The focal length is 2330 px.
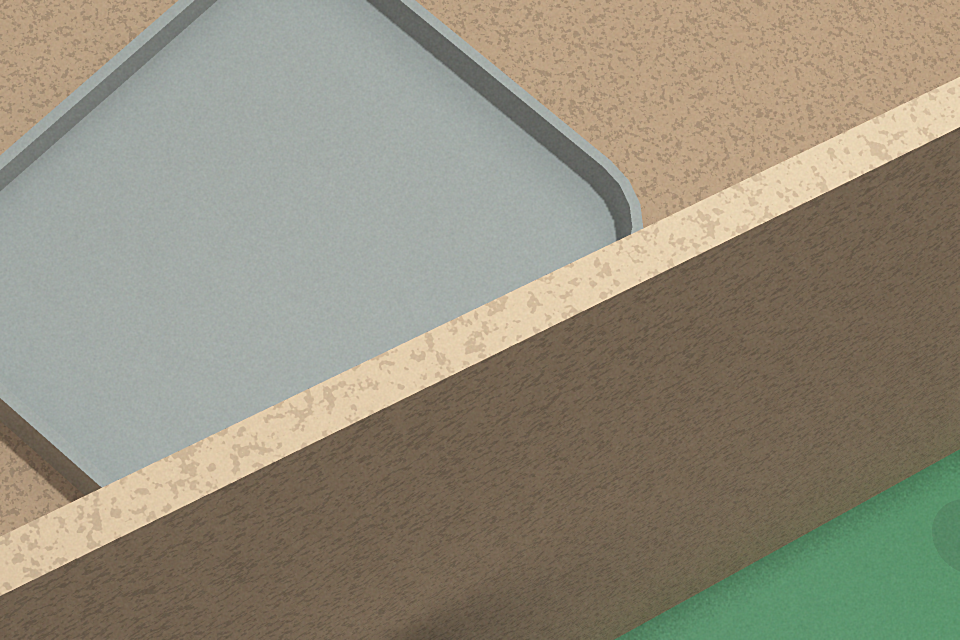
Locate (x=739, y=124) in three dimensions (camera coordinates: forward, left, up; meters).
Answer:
(0.512, -0.057, 0.043)

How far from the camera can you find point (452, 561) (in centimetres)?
31.5

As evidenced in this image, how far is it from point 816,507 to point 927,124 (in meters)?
0.204

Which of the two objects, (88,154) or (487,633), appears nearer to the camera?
(487,633)

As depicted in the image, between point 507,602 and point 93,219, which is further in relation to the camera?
point 93,219

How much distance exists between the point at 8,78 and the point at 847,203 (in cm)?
26.6

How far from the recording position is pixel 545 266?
48.6cm

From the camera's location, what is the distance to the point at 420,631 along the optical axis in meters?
0.346

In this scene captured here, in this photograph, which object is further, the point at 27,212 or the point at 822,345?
the point at 27,212

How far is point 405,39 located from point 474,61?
19mm

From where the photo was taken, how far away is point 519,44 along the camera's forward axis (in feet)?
1.676

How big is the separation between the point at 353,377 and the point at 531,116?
0.264 meters

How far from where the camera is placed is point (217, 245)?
0.475 metres

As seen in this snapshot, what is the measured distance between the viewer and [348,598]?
0.300m

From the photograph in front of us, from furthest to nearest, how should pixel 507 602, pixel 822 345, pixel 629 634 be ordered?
pixel 629 634 → pixel 507 602 → pixel 822 345

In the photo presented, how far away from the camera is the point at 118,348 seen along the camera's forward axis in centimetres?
46.2

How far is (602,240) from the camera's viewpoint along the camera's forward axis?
491 mm

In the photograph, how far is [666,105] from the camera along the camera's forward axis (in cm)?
51.1

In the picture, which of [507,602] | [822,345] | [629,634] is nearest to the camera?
[822,345]

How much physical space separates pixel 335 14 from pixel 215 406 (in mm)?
95

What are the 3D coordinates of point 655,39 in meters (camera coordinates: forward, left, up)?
(0.518, -0.039, 0.062)

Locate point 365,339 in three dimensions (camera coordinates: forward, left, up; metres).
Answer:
(0.472, 0.023, -0.004)
